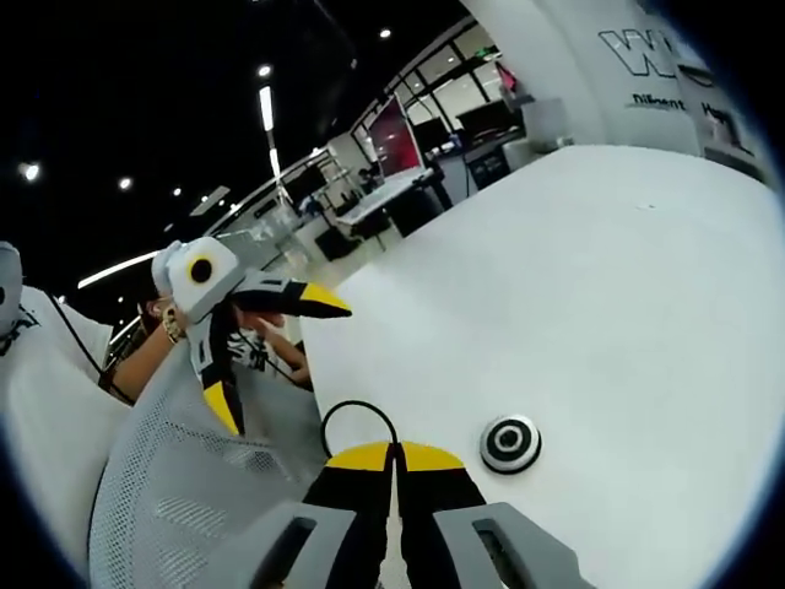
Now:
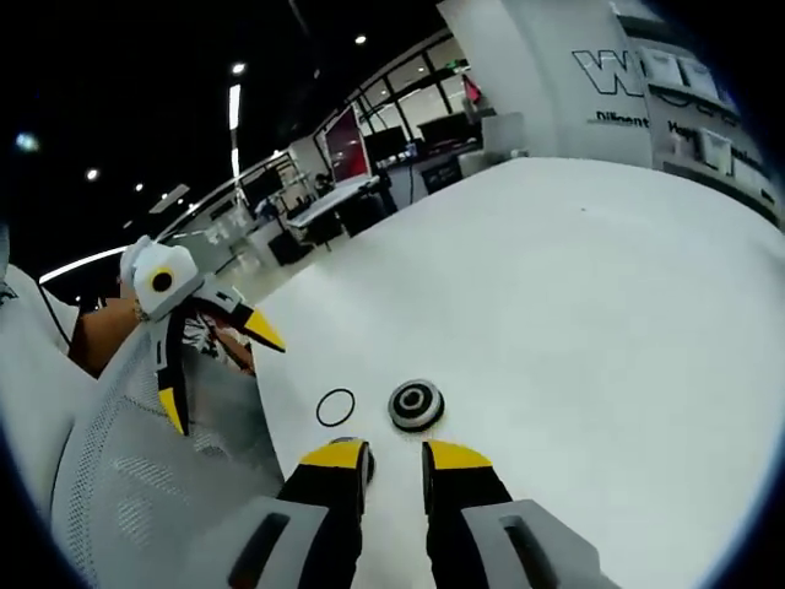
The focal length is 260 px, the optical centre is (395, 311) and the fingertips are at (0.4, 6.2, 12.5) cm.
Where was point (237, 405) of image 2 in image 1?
[294, 418]
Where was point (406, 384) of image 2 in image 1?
[501, 419]
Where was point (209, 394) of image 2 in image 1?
[262, 406]
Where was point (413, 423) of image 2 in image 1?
[509, 467]
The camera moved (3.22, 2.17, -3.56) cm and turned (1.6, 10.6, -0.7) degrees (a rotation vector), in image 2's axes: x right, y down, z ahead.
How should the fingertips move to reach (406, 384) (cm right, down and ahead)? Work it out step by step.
In image 1: (501, 419)
Lens distortion: too large to triangulate
Estimated depth ≈ 20.3 cm
Right of the camera ≈ 0.9 cm
Down from the camera ≈ 5.9 cm
From the fingertips = (right, down, depth) − fingertips = (0.9, 5.9, 20.3) − (0.4, 6.2, 12.5) = (0.5, -0.3, 7.8) cm
Between the fingers? no
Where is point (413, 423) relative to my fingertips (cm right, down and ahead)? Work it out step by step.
In image 1: (509, 467)
Lens distortion: too large to triangulate
Estimated depth ≈ 17.8 cm
Right of the camera ≈ 1.3 cm
Down from the camera ≈ 8.3 cm
From the fingertips = (right, down, depth) − fingertips = (1.3, 8.3, 17.8) − (0.4, 6.2, 12.5) = (0.9, 2.1, 5.3) cm
Between the fingers? no
